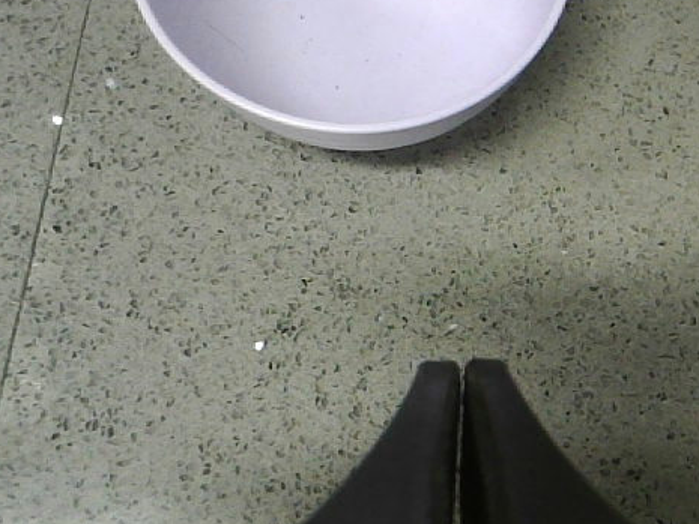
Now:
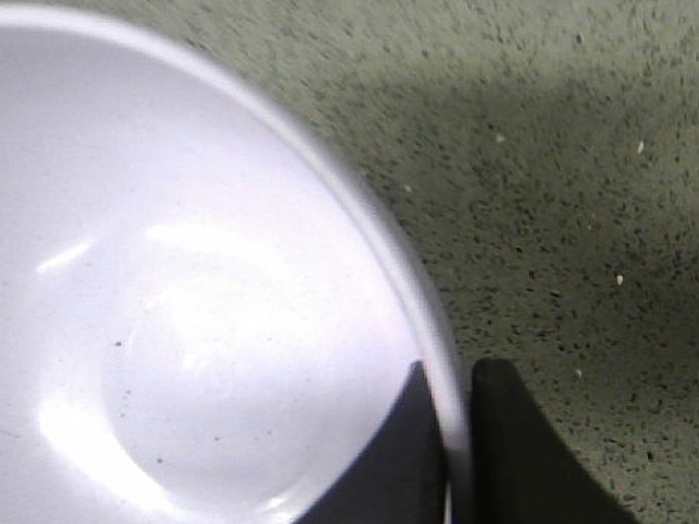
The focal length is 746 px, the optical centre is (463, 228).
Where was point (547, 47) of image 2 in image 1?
out of view
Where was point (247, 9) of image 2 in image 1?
out of view
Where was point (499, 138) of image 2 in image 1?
out of view
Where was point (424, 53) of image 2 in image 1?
out of view
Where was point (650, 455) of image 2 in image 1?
[667, 111]
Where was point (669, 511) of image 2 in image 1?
[686, 157]
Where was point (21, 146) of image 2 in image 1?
out of view
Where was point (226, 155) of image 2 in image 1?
out of view
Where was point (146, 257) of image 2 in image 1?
out of view
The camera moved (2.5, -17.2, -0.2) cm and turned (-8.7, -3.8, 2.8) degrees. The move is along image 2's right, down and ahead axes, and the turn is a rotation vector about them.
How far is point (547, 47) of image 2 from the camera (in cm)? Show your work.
In image 1: out of view, so can't triangulate
Depth ~ 29.5 cm
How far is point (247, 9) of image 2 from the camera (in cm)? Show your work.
In image 1: out of view, so can't triangulate
Depth ~ 29.7 cm
